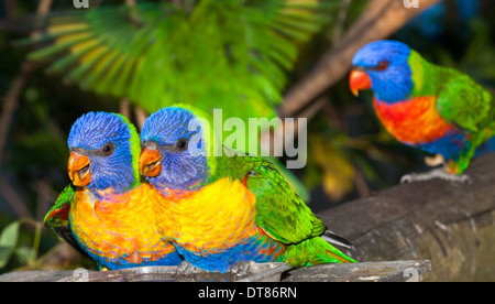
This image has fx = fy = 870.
width (the rainbow lorikeet @ (226, 199)) - 9cm
camera depth of the rainbow lorikeet @ (226, 199) - 67cm
